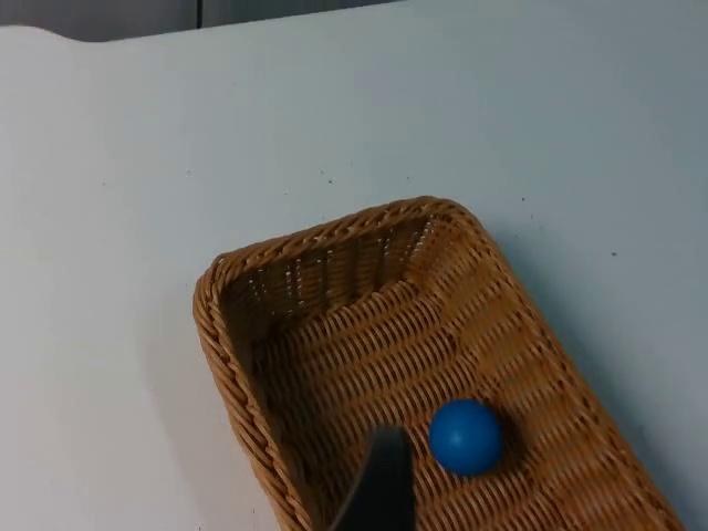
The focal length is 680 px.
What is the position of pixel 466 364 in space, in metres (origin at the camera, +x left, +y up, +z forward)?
(-0.073, -0.058, 0.457)

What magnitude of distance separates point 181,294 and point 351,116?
212 mm

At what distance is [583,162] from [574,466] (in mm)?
288

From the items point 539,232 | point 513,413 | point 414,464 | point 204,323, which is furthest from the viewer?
point 539,232

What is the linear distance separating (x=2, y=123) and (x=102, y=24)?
6.38 inches

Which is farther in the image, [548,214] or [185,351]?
[548,214]

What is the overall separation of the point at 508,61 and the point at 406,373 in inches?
13.57

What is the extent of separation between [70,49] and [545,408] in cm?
43.2

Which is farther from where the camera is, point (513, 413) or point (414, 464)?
point (513, 413)

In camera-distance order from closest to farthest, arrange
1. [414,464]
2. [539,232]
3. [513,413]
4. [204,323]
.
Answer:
[414,464] → [204,323] → [513,413] → [539,232]

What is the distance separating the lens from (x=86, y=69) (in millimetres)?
515

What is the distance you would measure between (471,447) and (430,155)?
25.8 cm

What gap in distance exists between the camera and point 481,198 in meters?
0.544

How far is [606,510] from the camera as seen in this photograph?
1.301 feet

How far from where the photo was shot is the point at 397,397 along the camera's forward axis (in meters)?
0.432

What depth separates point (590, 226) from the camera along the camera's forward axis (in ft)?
1.825

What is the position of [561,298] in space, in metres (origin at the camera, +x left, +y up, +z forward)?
(-0.153, -0.015, 0.513)

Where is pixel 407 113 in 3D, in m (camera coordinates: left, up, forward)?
(-0.042, 0.138, 0.571)

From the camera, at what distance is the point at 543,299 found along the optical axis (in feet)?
1.670

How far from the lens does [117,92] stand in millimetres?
511

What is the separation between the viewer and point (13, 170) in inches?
18.04

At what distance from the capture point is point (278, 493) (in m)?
0.333
